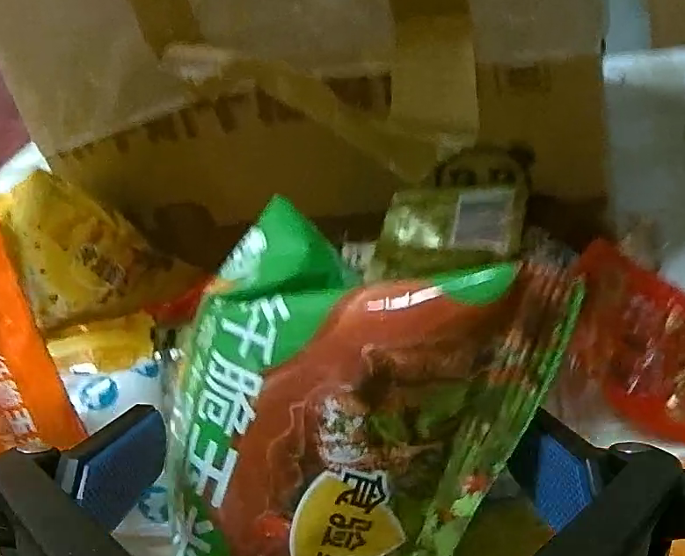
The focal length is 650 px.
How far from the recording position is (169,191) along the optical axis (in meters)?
0.323

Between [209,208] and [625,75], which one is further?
[625,75]

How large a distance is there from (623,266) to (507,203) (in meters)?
0.053

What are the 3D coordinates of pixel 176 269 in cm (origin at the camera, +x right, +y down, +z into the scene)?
(-8.7, -0.4, 33.8)

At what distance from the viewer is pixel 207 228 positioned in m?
0.334

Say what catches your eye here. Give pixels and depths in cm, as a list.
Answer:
- green snack bag (357,401): 11.8 cm
- small gold-green packet (458,217): 26.1 cm
- red packet (665,349): 21.4 cm

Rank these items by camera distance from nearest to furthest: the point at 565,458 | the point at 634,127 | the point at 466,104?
the point at 565,458 < the point at 466,104 < the point at 634,127

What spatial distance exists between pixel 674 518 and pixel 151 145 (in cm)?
28.2

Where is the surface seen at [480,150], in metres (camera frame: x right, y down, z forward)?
(0.056, -0.051, 0.258)

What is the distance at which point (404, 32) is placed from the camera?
23.2cm

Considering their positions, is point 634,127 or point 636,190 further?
point 634,127

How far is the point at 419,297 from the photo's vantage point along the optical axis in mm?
115

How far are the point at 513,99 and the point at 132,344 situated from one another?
0.202 m

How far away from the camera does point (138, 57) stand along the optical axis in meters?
0.272

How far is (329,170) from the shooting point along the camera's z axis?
28.6 centimetres

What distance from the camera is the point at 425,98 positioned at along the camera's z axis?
20.4 centimetres

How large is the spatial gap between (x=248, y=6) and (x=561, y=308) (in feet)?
0.612

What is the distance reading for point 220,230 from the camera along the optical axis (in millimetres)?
332
